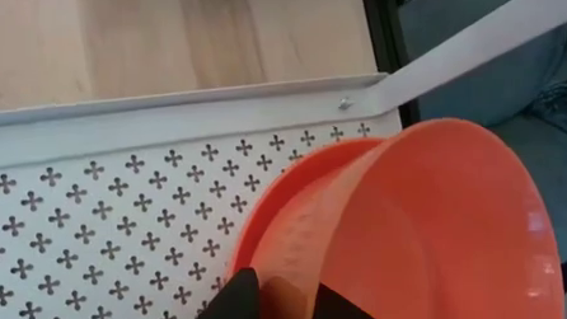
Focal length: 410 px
estimated depth of the orange mini bowl at (430,277) - 0.147 metres
the white perforated rack at (24,240) from gripper fingertips - 0.100 metres
the orange mini bowl at (430,277) lateral offset - Right: 0.057 metres
